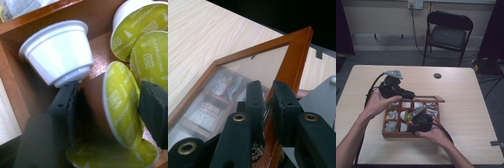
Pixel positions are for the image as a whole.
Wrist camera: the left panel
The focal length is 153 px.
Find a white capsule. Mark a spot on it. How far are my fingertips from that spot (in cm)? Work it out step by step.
Where the fingertips would meet: at (107, 92), depth ≈ 11.2 cm
White capsule: at (59, 52), depth ≈ 9.4 cm
Forward = object depth − fingertip depth = 9.4 − 11.2 = -1.8 cm
Right of the fingertips ≈ -3.1 cm
Down from the fingertips ≈ -2.6 cm
Straight-line distance = √(forward² + right² + down²) = √((-1.8)² + (-3.1)² + (-2.6)²) = 4.4 cm
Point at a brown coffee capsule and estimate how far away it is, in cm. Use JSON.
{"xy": [119, 101], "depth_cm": 8.0}
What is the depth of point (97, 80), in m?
0.087
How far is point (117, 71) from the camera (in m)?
0.088
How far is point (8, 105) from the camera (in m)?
0.127
